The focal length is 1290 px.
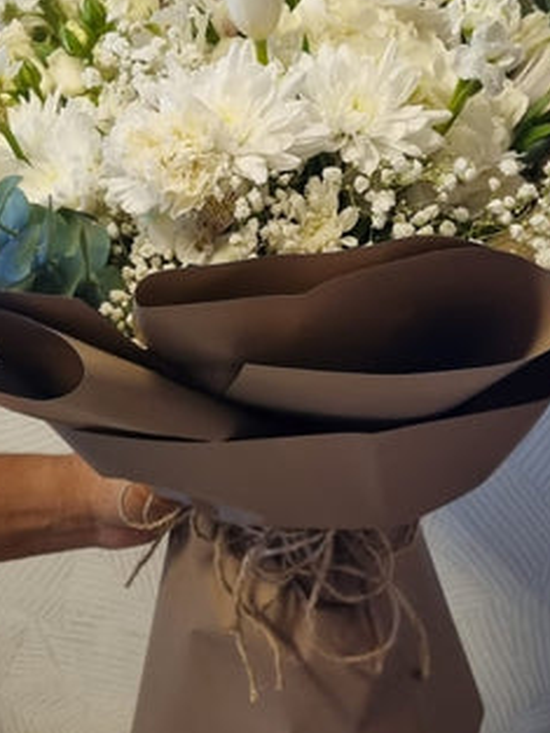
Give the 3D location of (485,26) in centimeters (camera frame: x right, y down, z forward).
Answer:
(11, -18, 66)

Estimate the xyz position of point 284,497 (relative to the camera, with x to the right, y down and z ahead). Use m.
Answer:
(0.00, 0.07, 0.65)

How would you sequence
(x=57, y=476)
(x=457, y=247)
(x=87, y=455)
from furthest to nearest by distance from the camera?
1. (x=57, y=476)
2. (x=87, y=455)
3. (x=457, y=247)

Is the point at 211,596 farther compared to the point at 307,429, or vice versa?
the point at 211,596

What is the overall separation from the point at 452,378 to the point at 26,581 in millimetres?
815

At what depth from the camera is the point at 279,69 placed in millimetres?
627

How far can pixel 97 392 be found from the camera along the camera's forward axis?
61 centimetres

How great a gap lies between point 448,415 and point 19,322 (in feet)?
0.71

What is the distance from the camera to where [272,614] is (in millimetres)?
802

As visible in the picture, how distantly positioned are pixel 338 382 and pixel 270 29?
20 cm

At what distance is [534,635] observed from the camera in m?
1.27

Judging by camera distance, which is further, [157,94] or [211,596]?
[211,596]

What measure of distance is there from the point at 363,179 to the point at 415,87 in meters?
0.06

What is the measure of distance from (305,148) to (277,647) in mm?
337

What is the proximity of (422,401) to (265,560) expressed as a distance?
0.21 m

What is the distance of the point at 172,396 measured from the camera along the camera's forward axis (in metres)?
0.64

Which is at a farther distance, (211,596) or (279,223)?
(211,596)

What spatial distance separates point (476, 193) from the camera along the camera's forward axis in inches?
27.0

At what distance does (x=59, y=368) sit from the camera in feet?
2.14

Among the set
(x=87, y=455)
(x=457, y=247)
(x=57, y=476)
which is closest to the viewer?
(x=457, y=247)

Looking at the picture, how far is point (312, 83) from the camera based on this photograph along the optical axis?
0.61 metres

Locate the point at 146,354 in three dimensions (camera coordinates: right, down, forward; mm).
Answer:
(-65, -6, 652)

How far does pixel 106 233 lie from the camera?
657 mm
